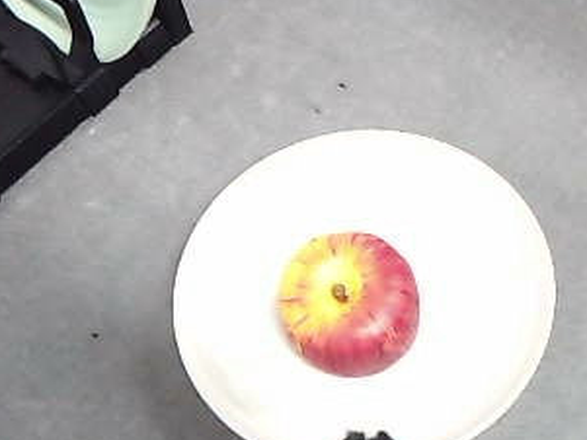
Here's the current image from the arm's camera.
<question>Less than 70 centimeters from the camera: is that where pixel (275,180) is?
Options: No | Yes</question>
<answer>Yes</answer>
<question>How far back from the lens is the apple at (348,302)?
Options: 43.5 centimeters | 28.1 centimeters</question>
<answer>43.5 centimeters</answer>
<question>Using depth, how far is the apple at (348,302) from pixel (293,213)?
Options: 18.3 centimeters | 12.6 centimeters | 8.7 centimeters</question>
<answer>8.7 centimeters</answer>
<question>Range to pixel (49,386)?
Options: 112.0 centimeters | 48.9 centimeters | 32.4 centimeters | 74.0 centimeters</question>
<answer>48.9 centimeters</answer>
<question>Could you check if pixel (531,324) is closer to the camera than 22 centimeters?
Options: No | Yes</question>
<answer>No</answer>
